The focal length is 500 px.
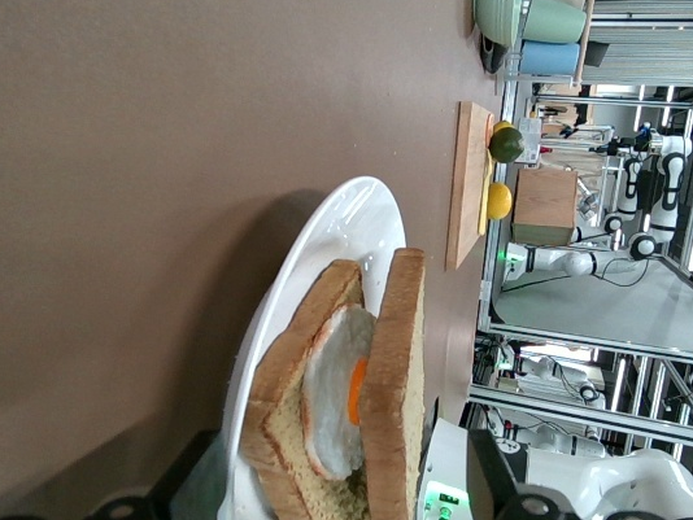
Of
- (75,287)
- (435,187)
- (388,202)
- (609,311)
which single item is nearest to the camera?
(75,287)

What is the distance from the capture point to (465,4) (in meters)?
0.613

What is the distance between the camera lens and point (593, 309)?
89.61 inches

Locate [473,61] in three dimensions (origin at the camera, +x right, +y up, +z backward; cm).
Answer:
(18.7, 29.3, -72.9)

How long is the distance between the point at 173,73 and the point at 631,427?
141.4cm

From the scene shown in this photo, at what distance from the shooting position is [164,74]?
0.152m

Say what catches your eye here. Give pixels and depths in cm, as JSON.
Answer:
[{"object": "egg", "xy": [336, 388], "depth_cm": 20.8}]

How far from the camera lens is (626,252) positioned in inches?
88.90

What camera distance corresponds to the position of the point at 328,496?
215 mm

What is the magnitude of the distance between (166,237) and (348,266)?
0.100m

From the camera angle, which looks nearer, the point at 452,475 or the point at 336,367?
the point at 336,367

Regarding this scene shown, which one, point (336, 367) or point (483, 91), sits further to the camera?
point (483, 91)

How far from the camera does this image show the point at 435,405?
0.794 metres

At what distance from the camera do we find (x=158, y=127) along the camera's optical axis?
0.153 metres

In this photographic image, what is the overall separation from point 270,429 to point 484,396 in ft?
4.338

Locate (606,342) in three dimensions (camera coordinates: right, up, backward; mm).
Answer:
(972, -311, -1815)

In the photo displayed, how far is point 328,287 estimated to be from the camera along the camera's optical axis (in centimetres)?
22.9

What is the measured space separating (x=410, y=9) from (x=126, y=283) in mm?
333
